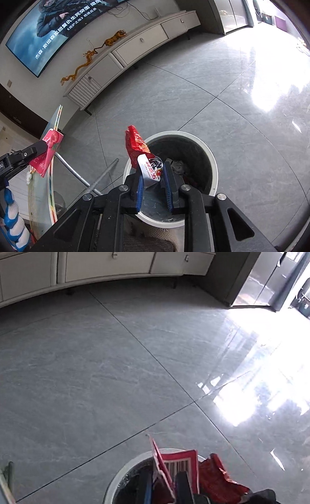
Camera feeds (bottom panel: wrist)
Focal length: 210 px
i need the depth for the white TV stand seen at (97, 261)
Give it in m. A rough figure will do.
I'd estimate 1.03 m.

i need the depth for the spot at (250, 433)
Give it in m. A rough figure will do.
I'd estimate 0.81 m.

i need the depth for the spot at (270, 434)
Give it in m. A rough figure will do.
I'd estimate 0.84 m.

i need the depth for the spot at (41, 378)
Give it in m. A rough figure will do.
I'd estimate 0.74 m.

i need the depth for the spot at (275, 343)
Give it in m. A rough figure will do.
I'd estimate 1.51 m.

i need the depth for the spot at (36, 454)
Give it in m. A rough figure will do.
I'd estimate 0.54 m.

